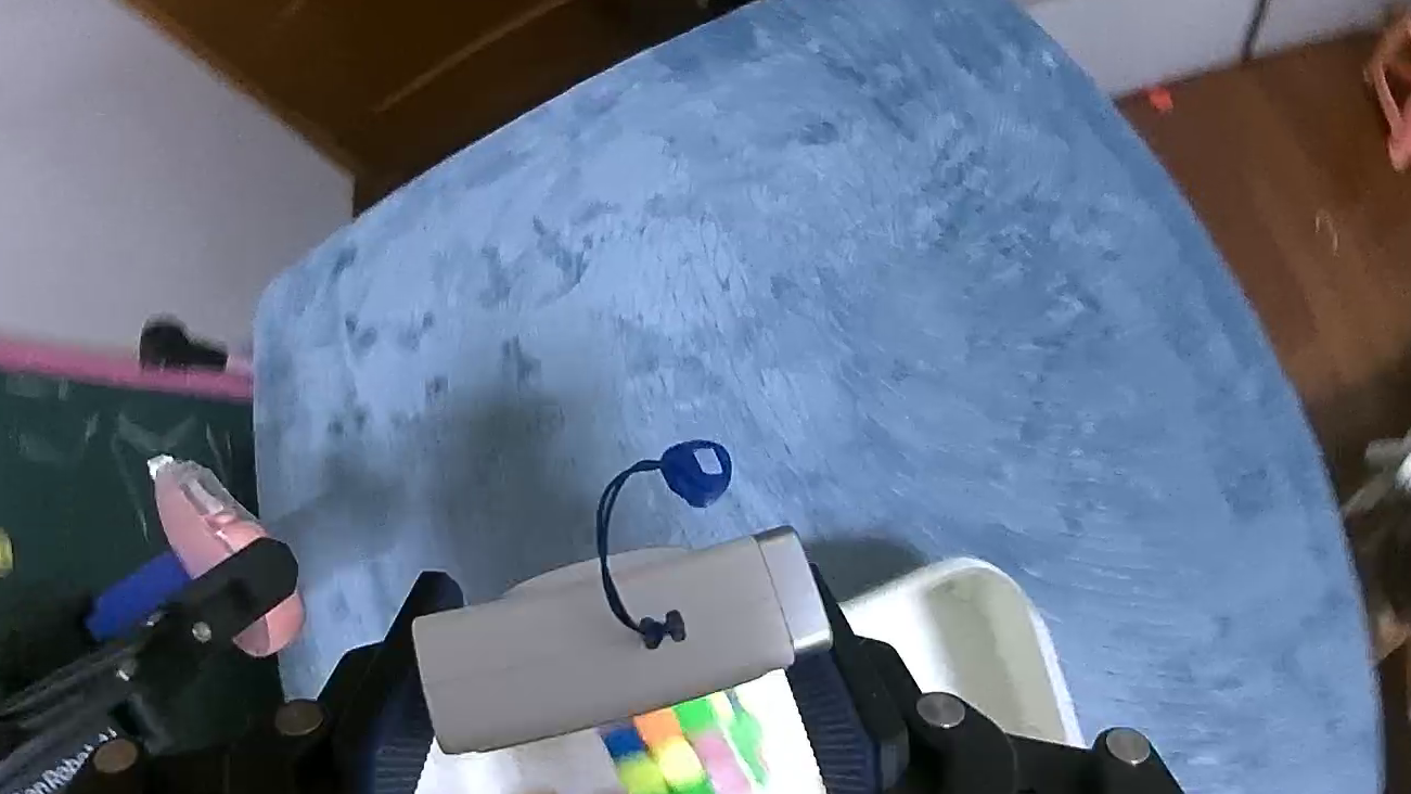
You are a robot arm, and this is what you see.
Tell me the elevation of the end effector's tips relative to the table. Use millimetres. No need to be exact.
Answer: 203 mm
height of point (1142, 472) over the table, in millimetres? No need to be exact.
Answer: 0 mm
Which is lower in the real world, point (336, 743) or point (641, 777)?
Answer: point (641, 777)
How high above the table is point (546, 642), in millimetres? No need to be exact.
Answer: 245 mm
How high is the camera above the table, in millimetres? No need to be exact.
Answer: 327 mm
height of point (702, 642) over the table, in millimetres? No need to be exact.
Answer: 237 mm
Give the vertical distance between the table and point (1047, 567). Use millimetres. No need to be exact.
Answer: 0 mm
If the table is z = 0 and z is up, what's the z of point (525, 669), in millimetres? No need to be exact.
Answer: 247 mm
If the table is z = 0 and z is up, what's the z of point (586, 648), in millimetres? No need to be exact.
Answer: 243 mm
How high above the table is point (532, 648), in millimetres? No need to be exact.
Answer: 246 mm
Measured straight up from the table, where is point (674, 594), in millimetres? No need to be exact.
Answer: 238 mm
